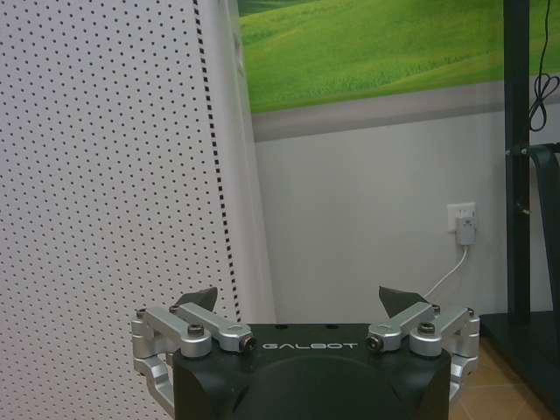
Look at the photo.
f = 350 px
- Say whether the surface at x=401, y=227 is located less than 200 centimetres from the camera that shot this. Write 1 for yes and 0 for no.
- 1
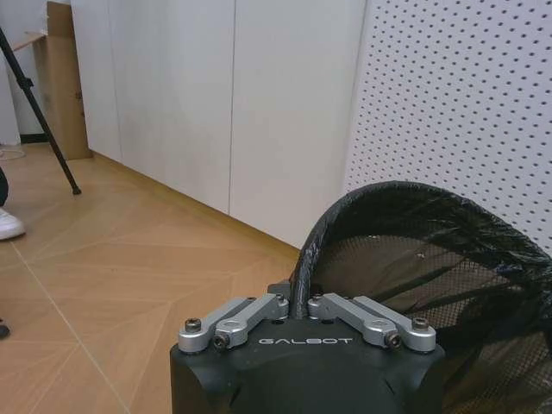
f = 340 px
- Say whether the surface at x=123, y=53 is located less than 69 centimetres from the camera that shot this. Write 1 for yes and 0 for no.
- 0
